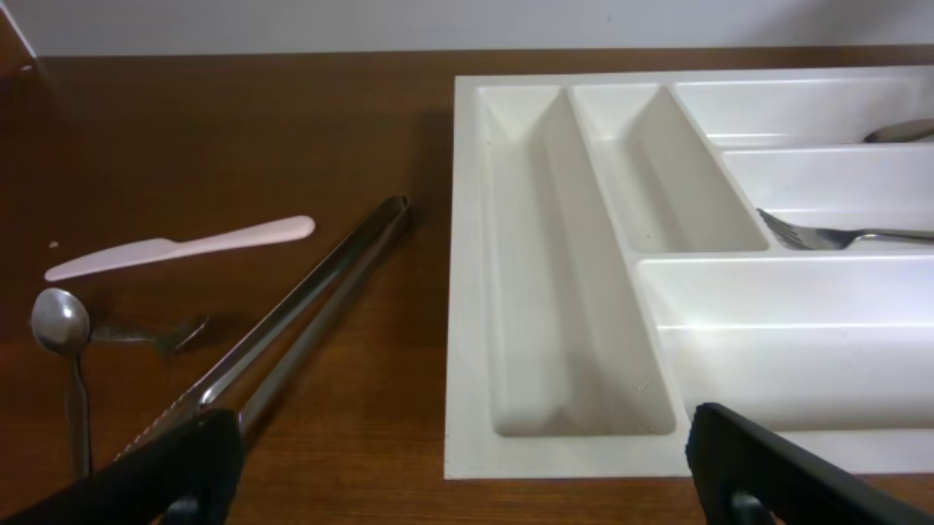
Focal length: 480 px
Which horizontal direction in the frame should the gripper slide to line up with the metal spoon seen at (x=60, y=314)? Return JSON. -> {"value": "left"}
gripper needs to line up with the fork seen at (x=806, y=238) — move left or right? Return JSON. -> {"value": "right"}
